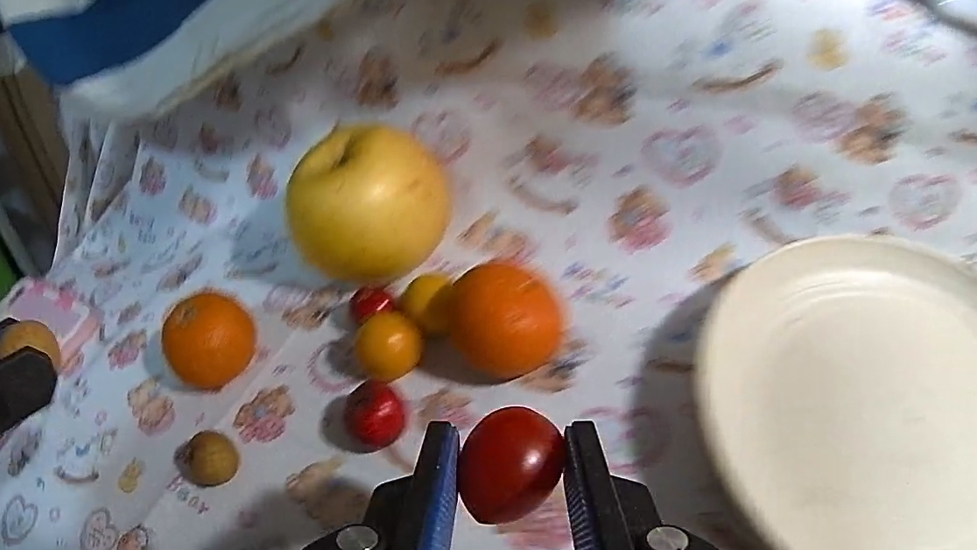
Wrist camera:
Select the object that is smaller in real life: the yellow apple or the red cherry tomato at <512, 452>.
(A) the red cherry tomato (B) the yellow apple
A
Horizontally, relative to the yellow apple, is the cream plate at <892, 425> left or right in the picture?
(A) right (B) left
A
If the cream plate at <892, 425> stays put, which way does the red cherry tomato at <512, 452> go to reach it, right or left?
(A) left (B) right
B
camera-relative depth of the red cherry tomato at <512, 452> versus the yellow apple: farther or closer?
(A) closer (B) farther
A
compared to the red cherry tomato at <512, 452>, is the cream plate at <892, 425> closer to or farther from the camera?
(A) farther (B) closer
A
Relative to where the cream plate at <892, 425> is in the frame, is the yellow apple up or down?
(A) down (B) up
B
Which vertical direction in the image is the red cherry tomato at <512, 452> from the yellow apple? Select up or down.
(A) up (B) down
B
